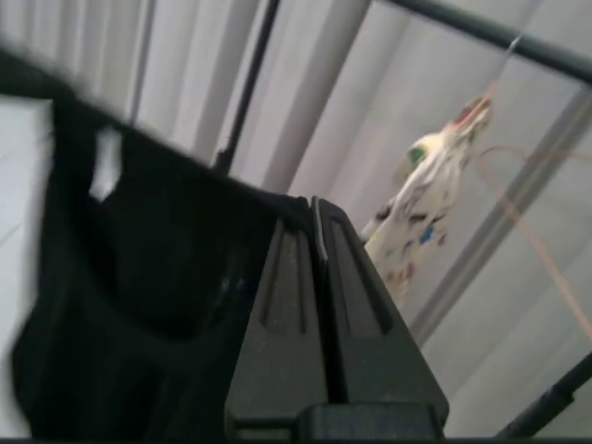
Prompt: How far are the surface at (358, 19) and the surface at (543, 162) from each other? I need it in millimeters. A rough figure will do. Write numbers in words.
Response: Five hundred thirty-five millimetres

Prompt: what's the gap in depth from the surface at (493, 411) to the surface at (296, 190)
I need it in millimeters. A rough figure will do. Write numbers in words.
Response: Two hundred nineteen millimetres

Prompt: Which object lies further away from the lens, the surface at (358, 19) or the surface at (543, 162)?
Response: The surface at (358, 19)

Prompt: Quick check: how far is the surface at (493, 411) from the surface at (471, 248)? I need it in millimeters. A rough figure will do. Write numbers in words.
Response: Four hundred three millimetres

